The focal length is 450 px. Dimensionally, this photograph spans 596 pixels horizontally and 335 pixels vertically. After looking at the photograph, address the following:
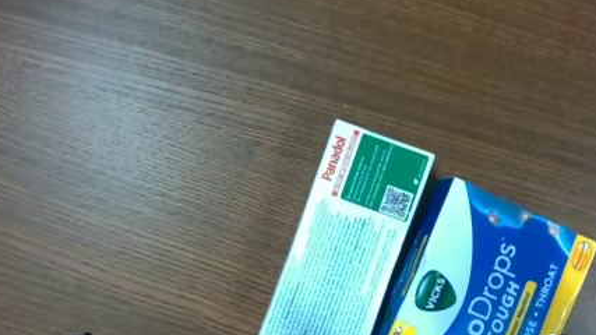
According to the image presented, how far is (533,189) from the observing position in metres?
0.243

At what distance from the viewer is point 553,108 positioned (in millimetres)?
248

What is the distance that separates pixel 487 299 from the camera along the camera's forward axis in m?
0.208

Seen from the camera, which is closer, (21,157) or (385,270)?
(385,270)

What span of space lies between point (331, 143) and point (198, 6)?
106mm

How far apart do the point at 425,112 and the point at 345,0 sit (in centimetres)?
7.5

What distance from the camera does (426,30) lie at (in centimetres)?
25.2

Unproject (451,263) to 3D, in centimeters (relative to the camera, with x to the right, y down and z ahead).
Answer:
(7.3, 4.5, 21.0)

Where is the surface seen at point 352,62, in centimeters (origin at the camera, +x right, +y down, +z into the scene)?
(3.0, -5.7, 24.9)

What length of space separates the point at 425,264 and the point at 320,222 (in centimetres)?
5.4

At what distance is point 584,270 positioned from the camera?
213 mm

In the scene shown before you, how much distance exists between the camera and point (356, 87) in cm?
24.8

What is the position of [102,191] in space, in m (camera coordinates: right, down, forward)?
(-0.102, 0.013, 0.240)

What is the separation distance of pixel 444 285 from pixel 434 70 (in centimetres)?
11.6

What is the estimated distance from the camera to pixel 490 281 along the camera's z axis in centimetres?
20.9

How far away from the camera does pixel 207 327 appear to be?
0.766 ft

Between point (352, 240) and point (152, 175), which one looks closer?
point (352, 240)

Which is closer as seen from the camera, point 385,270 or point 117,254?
point 385,270

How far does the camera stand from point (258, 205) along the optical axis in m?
0.240

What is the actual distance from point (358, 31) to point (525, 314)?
0.169m

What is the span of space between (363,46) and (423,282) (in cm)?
12.9
